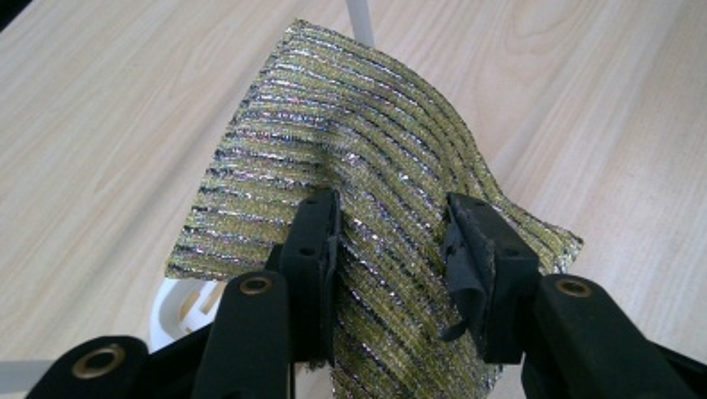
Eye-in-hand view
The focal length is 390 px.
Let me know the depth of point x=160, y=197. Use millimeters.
226 mm.
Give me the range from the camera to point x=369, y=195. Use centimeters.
10.0 cm.
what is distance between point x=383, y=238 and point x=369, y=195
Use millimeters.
12 mm.
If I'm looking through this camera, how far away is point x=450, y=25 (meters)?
0.233 m.
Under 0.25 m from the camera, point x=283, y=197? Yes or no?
Yes.
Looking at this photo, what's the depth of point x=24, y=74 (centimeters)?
27.8 cm.
